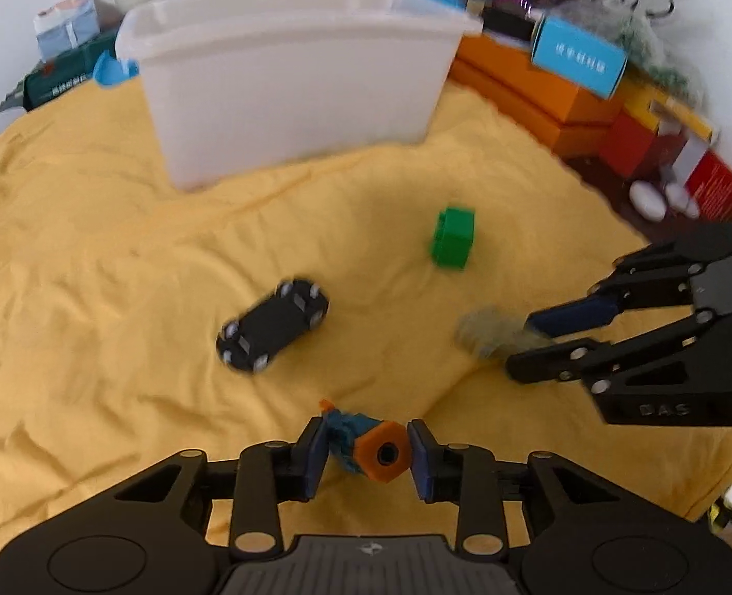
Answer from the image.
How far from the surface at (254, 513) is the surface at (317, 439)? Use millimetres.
44 mm
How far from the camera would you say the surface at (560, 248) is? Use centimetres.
26.7 cm
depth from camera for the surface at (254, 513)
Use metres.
0.063 m
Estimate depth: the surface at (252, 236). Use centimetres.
23.6 cm
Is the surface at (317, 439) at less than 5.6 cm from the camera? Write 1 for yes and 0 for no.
0
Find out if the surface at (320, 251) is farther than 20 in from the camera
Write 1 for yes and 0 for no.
0
